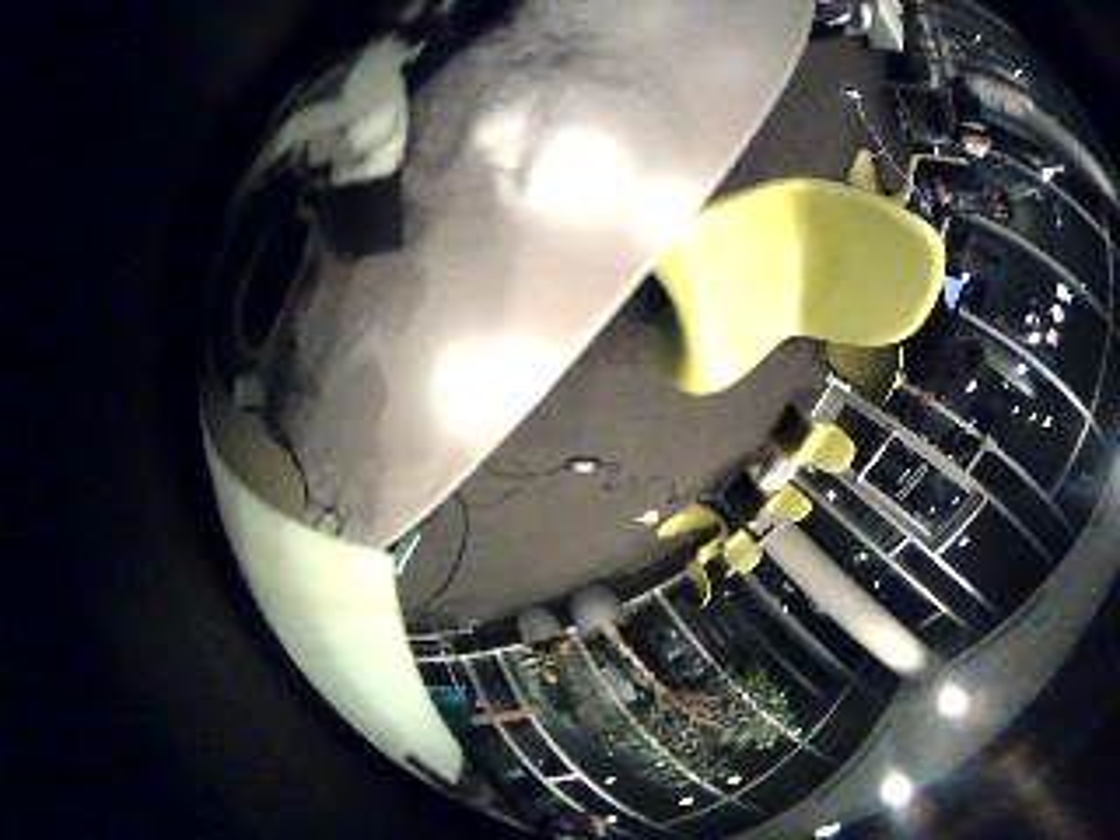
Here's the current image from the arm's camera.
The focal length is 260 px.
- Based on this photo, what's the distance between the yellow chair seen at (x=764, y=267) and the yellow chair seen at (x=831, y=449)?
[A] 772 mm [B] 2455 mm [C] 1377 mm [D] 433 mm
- [B]
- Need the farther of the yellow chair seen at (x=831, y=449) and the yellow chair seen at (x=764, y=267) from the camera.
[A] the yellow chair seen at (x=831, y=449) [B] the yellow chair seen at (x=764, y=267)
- [A]
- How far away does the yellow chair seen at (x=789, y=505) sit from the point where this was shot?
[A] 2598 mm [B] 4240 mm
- [A]
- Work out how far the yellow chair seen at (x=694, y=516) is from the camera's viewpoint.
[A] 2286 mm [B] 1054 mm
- [A]
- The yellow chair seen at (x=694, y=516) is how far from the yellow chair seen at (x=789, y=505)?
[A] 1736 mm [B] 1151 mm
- [B]
